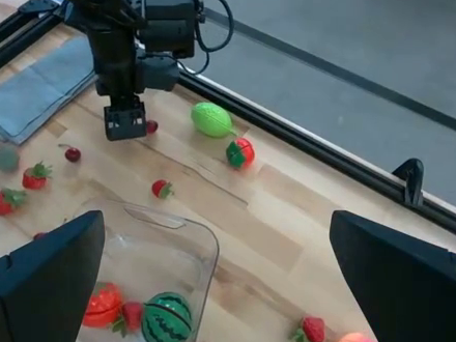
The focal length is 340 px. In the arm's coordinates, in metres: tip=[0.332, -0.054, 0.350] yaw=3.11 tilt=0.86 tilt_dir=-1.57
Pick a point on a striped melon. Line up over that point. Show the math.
Striped melon: pixel (168, 315)
Going straight down, the gripper lands at: (212, 319)
Gap right in the image ≈ -0.050 m
Gap up in the image ≈ -0.001 m
Image right, in the arm's axes = (cos(yaw), sin(yaw)) = (cos(3.11), sin(3.11)) = (-1.000, 0.032)
Image up, in the arm's axes = (-sin(yaw), cos(yaw)) = (-0.032, -1.000)
Move = gap right * image right + gap up * image up = -0.050 * (-1.000, 0.032) + (-0.001) * (-0.032, -1.000) = (0.050, -0.001) m
Goal = tip + move = (0.332, -0.054) + (0.050, -0.001) = (0.382, -0.055) m
Length of the move = sqrt(0.050^2 + (-0.001)^2) = 0.050 m
Lined up before moving (within 0.02 m)? 0.050 >= 0.02, so no
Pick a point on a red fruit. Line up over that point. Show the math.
Red fruit: pixel (161, 189)
Going straight down, the gripper lands at: (212, 319)
Gap right in the image ≈ -0.072 m
Gap up in the image ≈ 0.172 m
Image right, in the arm's axes = (cos(yaw), sin(yaw)) = (cos(3.11), sin(3.11)) = (-1.000, 0.032)
Image up, in the arm's axes = (-sin(yaw), cos(yaw)) = (-0.032, -1.000)
Move = gap right * image right + gap up * image up = -0.072 * (-1.000, 0.032) + 0.172 * (-0.032, -1.000) = (0.066, -0.174) m
Goal = tip + move = (0.332, -0.054) + (0.066, -0.174) = (0.398, -0.228) m
Length of the move = sqrt(0.066^2 + (-0.174)^2) = 0.186 m
Lined up before moving (within 0.02 m)? 0.186 >= 0.02, so no
